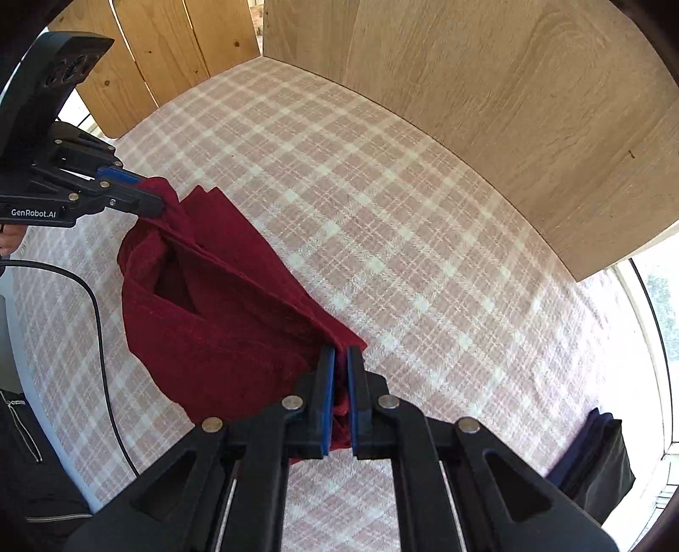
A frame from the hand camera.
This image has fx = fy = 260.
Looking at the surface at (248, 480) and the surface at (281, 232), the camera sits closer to the surface at (248, 480).
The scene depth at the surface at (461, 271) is 0.21 m.
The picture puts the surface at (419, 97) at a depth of 0.23 m.
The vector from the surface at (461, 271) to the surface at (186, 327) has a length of 0.22 m.
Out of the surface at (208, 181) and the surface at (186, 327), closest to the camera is the surface at (186, 327).
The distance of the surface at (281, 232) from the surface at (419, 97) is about 0.22 m.
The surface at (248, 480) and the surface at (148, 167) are 0.32 m apart.
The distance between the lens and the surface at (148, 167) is 0.22 m.
